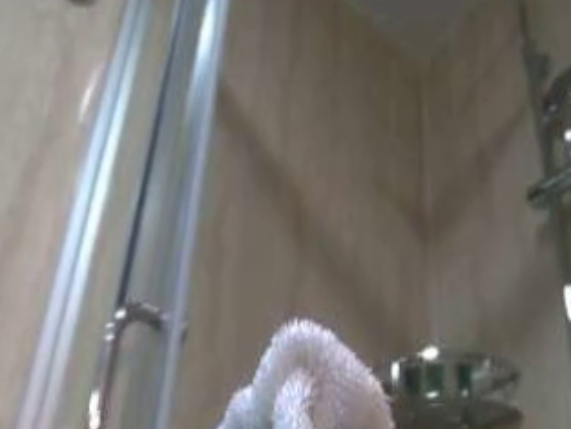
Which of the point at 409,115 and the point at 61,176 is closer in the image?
the point at 61,176

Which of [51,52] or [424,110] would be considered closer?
[51,52]

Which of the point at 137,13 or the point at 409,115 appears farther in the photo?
the point at 409,115

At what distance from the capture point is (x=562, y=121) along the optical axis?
51.14 inches

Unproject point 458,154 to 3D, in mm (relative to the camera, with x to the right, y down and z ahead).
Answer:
(461, -116, 1607)

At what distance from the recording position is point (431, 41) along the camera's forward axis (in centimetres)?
184.2

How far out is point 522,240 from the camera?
1325mm

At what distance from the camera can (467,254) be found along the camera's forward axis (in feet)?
4.774

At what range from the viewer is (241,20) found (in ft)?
4.800

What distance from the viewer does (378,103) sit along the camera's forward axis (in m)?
1.706

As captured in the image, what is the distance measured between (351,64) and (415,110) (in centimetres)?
24.2

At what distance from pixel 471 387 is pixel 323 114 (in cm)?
64.2

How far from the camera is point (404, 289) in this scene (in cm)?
146.7

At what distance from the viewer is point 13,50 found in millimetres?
1081

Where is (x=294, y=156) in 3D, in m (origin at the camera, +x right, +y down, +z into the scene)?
(0.023, -0.100, 1.416)

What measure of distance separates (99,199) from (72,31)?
0.312m

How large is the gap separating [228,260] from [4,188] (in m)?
0.423

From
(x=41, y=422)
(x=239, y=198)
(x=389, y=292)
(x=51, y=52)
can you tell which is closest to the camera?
(x=41, y=422)

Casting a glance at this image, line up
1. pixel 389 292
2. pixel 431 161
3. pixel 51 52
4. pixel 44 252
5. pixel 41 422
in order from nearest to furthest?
pixel 41 422 < pixel 44 252 < pixel 51 52 < pixel 389 292 < pixel 431 161

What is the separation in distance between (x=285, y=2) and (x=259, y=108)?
1.049 ft

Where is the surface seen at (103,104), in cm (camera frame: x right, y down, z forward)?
(-34.4, -15.4, 112.7)

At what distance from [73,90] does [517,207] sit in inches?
38.25

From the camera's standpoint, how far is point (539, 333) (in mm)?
1203
